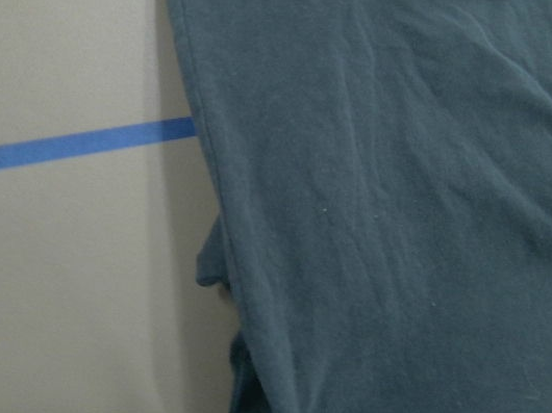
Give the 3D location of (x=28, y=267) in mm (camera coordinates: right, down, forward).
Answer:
(-91, 23, 175)

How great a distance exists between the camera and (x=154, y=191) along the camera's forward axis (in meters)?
0.197

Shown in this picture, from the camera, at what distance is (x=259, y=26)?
0.233m

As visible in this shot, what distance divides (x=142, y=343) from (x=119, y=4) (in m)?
0.154

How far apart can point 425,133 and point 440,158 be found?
0.014 metres

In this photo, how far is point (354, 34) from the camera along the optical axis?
246 millimetres

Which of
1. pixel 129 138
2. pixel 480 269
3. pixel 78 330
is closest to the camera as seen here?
pixel 78 330

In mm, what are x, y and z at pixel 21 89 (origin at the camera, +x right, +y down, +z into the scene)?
(-105, -48, 196)

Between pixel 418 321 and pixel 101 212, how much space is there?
0.138 meters

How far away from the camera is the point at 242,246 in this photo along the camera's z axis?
0.634 feet

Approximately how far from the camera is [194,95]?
213 mm

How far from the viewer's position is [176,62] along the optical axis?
0.221 meters

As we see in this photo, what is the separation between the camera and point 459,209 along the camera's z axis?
231 mm

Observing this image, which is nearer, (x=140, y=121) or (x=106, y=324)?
(x=106, y=324)

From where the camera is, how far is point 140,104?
0.209 meters

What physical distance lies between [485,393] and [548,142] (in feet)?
0.451

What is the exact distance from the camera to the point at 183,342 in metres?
0.181

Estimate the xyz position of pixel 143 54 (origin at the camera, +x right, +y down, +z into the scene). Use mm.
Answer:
(-60, -69, 218)

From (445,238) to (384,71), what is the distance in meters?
0.089

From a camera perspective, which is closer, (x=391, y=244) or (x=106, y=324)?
(x=106, y=324)

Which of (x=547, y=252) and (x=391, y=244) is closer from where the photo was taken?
(x=391, y=244)

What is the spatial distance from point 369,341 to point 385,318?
0.040 ft

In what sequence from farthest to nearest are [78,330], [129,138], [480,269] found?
[480,269] > [129,138] > [78,330]
